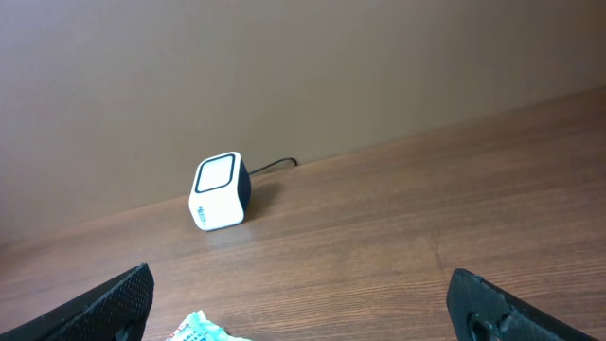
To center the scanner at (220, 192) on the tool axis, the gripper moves 13.3cm to the left and 17.1cm down.
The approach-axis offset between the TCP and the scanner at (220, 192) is 36.6cm.
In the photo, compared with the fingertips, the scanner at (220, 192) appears higher.
